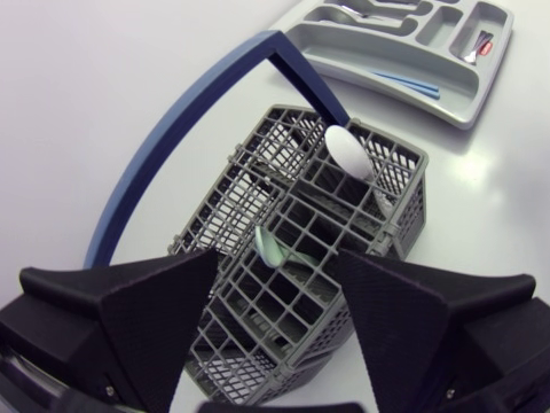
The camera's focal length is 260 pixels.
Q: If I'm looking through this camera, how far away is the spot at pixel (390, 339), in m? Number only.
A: 0.063
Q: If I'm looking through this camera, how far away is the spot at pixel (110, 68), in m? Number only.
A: 0.422
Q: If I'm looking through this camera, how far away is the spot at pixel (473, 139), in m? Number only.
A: 0.219
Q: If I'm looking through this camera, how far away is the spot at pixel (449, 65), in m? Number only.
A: 0.231
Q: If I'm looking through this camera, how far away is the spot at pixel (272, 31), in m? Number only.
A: 0.109
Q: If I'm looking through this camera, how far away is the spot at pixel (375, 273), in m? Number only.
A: 0.074
